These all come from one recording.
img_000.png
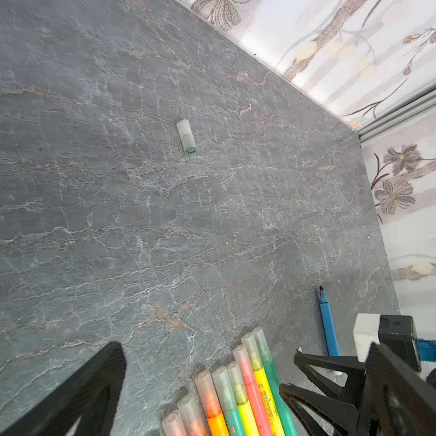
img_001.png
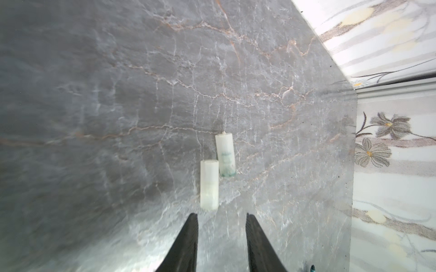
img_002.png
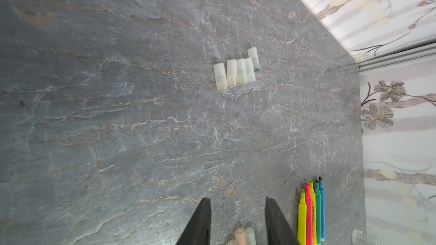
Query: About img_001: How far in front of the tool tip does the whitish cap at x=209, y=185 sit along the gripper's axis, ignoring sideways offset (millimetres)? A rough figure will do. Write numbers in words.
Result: thirty millimetres
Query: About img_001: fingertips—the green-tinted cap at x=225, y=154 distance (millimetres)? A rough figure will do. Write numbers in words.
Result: fifty-two millimetres
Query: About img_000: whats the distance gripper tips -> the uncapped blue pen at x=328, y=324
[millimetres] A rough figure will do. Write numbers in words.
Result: three hundred thirty-one millimetres
